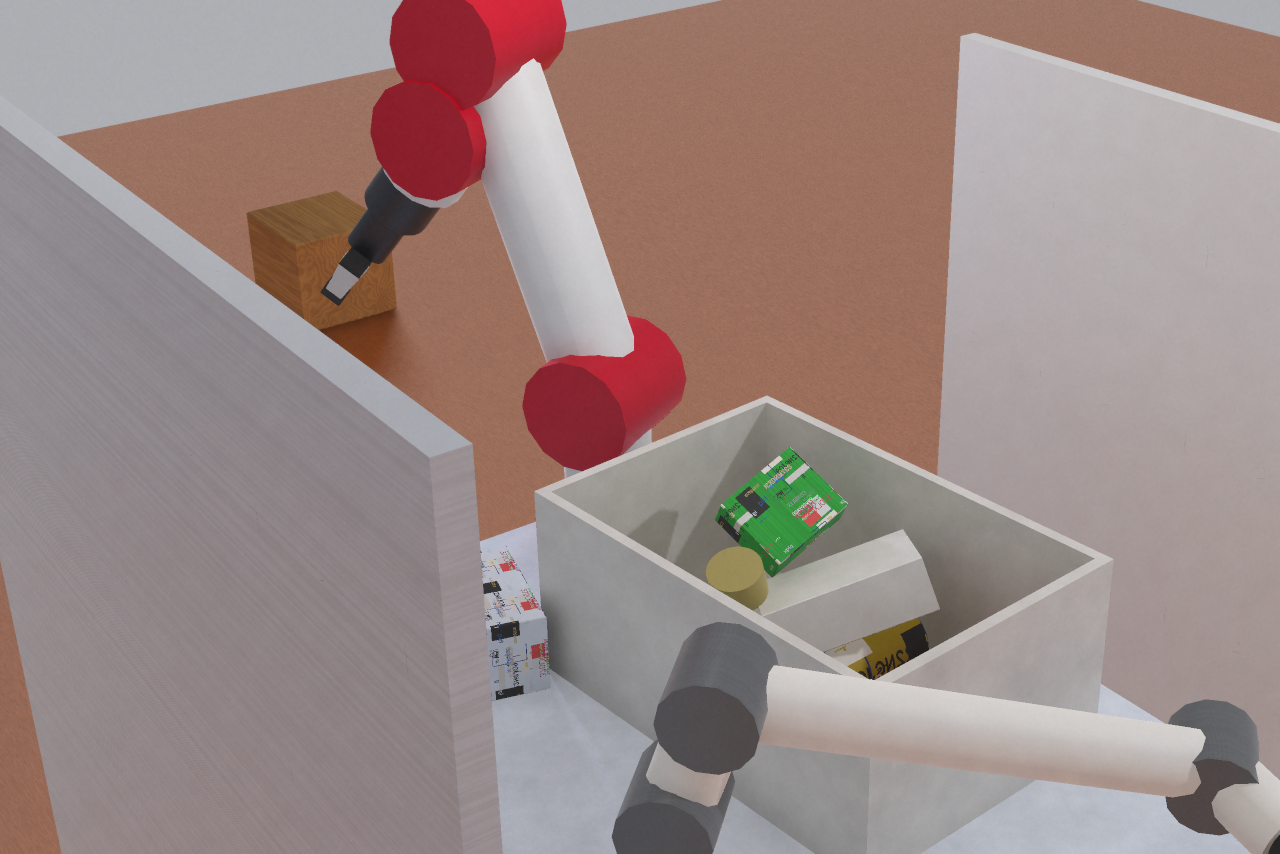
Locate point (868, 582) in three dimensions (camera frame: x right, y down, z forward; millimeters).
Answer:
(178, 121, 1472)

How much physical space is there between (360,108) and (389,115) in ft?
14.559

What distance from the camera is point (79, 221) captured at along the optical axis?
3.527 ft

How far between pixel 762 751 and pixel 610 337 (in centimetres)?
43.6

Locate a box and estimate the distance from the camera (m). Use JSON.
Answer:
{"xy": [852, 593], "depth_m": 1.473}

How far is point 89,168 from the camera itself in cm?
108.3

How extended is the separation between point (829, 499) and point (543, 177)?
0.370 m

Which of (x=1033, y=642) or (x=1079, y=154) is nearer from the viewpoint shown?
(x=1033, y=642)

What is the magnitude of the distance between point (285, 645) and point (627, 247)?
12.833ft

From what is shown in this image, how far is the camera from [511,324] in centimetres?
442.9

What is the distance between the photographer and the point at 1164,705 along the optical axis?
196.4cm

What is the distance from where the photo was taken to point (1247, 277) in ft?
5.628

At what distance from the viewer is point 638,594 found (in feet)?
4.804

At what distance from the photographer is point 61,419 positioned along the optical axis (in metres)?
1.238

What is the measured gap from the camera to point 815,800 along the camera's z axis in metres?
1.366

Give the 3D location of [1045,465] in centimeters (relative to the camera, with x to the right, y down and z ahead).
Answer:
(43.3, 4.1, 201.3)

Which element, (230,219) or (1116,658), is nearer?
(1116,658)

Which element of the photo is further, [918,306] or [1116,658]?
[918,306]
